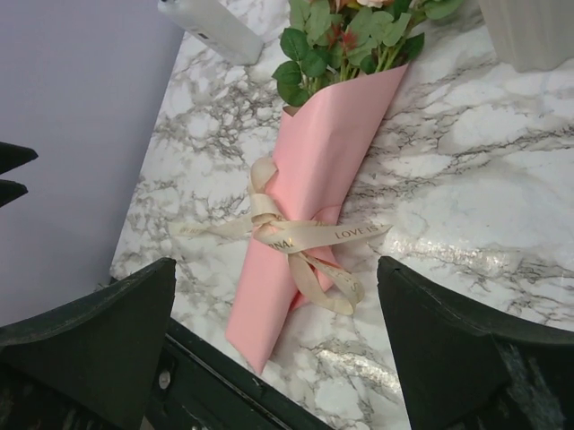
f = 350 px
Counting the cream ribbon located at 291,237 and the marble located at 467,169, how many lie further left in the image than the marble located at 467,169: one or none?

one

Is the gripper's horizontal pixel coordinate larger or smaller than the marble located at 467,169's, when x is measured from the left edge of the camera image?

smaller

